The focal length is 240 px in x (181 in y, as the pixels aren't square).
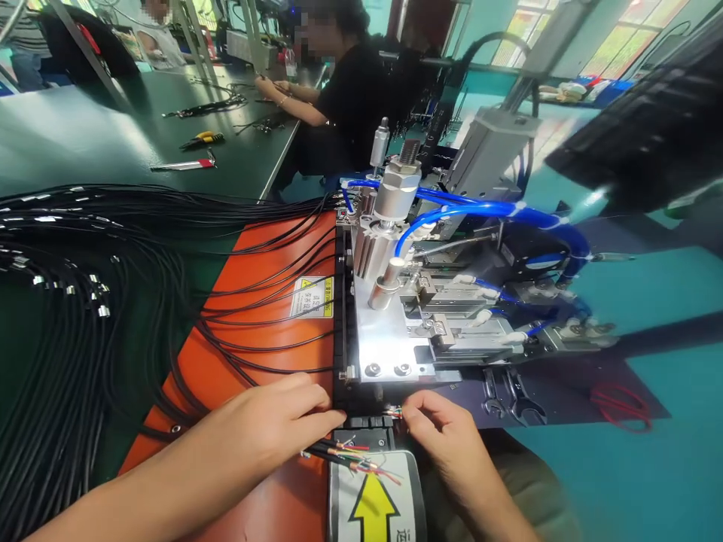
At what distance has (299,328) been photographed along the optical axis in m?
0.259

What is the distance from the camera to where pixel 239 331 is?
250 mm

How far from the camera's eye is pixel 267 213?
1.337 feet

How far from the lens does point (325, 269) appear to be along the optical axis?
1.111ft

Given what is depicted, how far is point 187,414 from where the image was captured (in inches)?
7.71

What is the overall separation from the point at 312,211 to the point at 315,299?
0.226 metres

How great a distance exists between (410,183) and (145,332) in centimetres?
31.9

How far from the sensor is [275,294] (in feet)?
0.984

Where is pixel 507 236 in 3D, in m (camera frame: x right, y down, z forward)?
(0.158, -0.049, 0.263)

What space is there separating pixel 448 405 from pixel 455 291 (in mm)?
159

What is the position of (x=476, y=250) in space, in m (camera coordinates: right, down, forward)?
(0.156, -0.036, 0.327)

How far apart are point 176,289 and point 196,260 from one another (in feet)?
0.209

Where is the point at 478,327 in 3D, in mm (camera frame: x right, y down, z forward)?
(126, 81, 260)

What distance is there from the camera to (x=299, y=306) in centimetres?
28.8

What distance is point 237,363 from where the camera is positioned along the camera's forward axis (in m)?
0.222

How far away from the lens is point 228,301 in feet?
0.920
